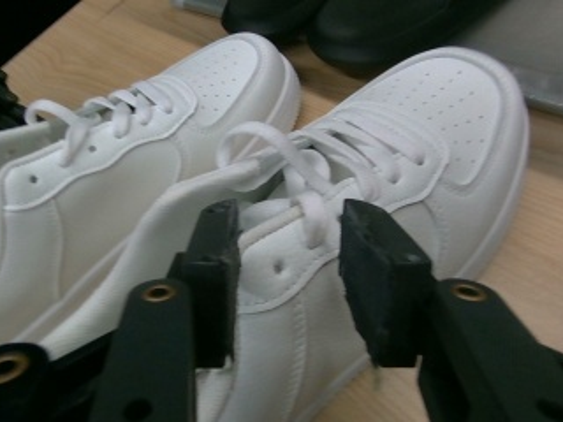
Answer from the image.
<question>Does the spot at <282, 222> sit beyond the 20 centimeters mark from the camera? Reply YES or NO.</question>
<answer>NO</answer>
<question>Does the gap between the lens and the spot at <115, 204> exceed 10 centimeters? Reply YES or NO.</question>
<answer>YES</answer>
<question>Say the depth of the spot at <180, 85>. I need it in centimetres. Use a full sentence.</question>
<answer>The camera sees the spot at <180, 85> at a depth of 22.4 centimeters.</answer>
